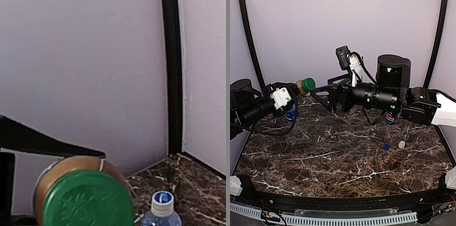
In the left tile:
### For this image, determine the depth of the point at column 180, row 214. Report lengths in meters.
The depth is 0.692m.

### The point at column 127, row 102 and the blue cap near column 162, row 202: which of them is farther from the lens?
Looks like the point at column 127, row 102.

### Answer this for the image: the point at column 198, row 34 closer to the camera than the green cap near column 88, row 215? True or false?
False

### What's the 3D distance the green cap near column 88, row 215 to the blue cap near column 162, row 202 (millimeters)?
I get 322mm.

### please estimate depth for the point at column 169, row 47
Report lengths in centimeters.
Roughly 83.3cm from the viewpoint.

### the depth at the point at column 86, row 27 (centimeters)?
About 69.1cm.

